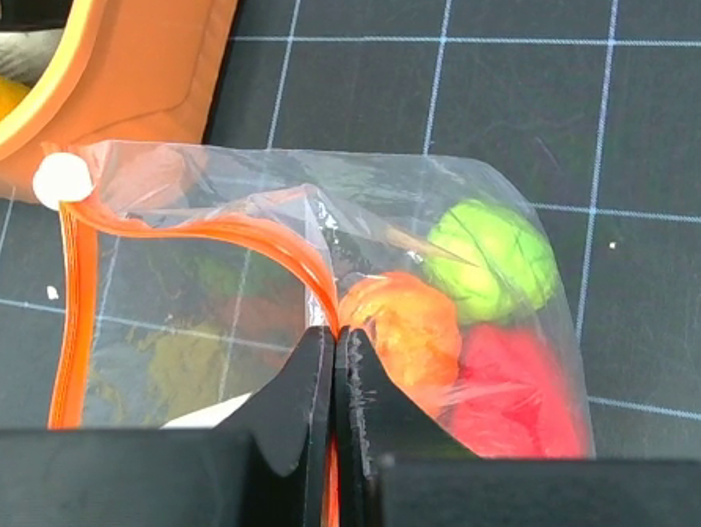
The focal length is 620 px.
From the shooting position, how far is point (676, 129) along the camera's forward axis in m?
0.362

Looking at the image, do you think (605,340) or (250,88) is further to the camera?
(250,88)

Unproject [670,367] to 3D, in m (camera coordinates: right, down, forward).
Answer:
(0.176, 0.057, 0.338)

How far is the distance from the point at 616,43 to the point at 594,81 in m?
0.028

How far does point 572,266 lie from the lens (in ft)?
1.185

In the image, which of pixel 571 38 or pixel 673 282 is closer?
pixel 673 282

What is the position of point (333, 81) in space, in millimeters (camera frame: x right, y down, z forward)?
(-12, -125, 425)

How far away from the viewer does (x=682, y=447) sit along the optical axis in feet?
1.078

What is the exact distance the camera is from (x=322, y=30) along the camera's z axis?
1.427 ft

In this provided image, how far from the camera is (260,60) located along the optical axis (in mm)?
443

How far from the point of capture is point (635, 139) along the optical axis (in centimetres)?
36.6

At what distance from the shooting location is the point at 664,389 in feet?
1.103

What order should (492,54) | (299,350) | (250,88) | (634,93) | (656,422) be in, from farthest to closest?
(250,88), (492,54), (634,93), (656,422), (299,350)

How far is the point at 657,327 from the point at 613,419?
57 millimetres

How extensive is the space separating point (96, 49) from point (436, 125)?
0.679 ft

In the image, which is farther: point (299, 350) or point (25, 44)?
point (25, 44)

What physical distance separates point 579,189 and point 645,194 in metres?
0.037

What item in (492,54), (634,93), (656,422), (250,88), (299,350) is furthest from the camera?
(250,88)

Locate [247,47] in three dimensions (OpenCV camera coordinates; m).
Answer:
(-0.075, -0.157, 0.448)

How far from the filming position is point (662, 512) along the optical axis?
1.27 inches

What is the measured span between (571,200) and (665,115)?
74 mm

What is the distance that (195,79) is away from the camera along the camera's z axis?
1.278 feet

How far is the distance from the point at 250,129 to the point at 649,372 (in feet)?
0.976
